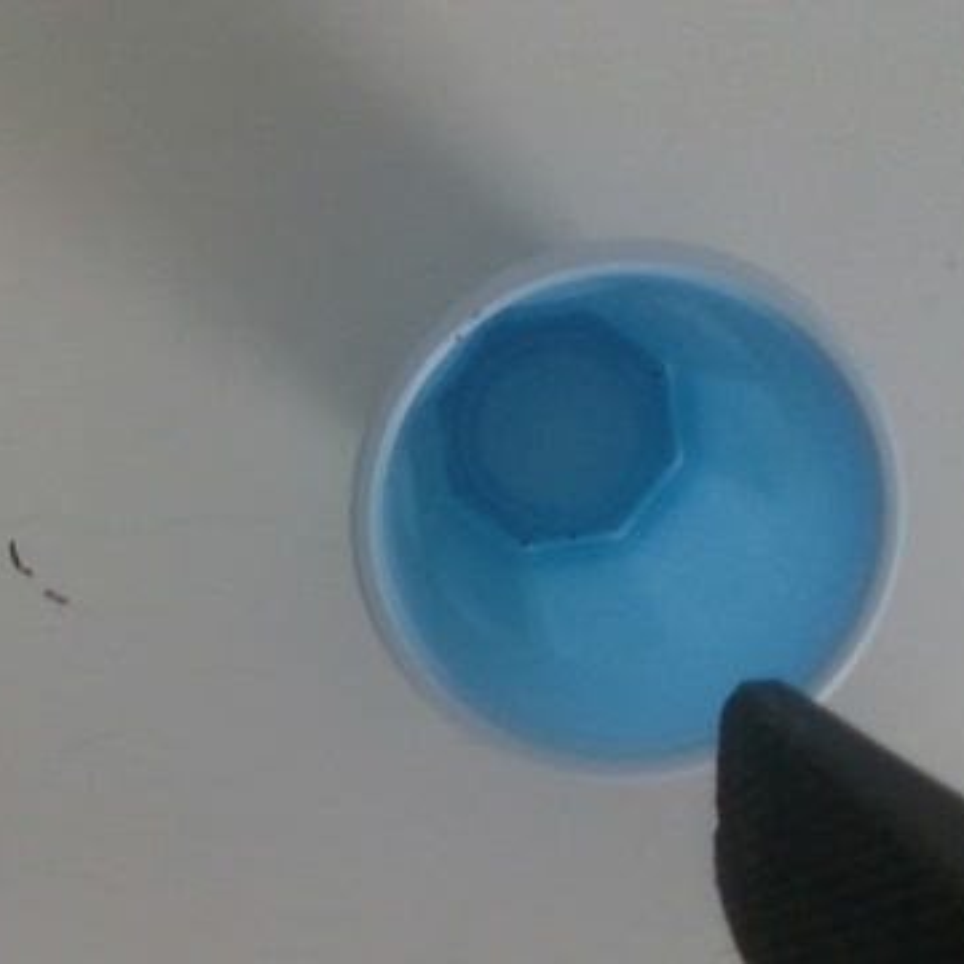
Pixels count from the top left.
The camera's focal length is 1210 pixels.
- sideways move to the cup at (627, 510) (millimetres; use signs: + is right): 54
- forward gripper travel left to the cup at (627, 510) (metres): 0.110
